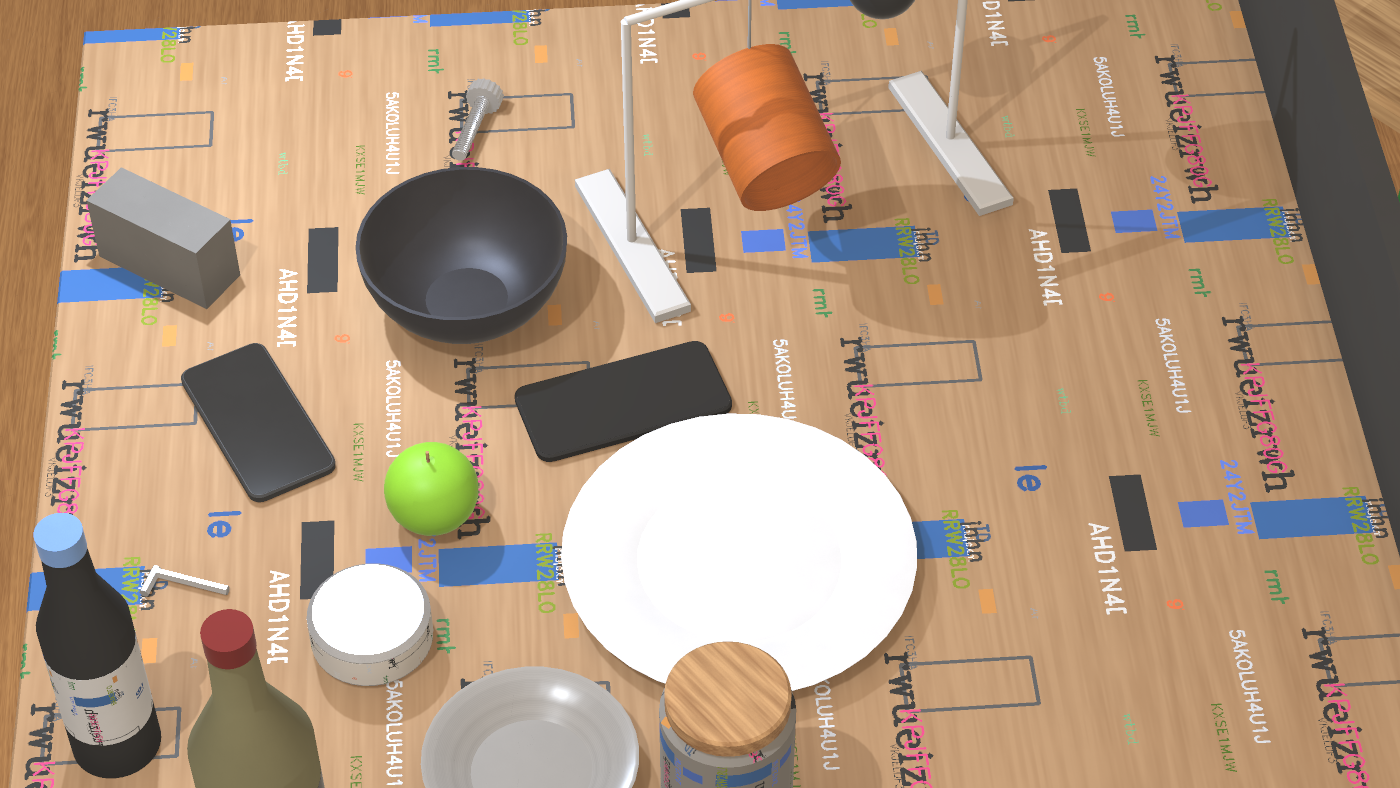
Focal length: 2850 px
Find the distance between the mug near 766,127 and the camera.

2.10 m.

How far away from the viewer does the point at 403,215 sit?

2.19 m.

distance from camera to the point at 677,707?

1.77 m.

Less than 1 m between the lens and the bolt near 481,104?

No.

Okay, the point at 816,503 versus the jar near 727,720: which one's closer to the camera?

The jar near 727,720.

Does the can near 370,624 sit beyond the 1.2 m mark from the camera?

Yes.

